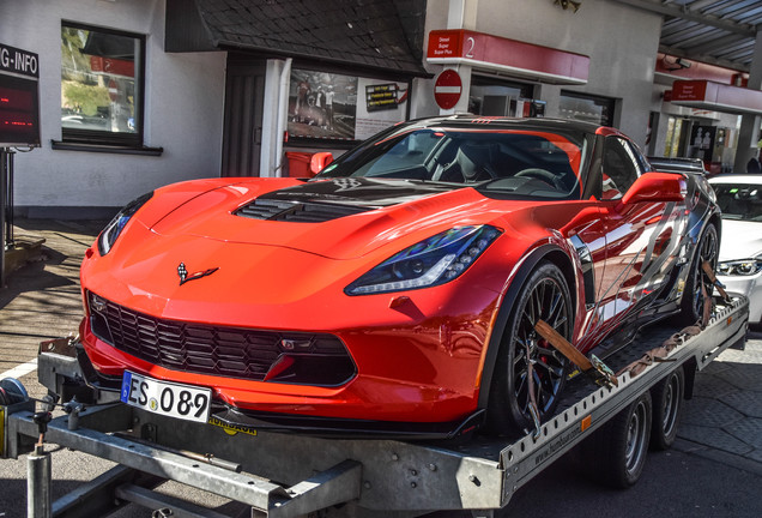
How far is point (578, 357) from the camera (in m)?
3.324
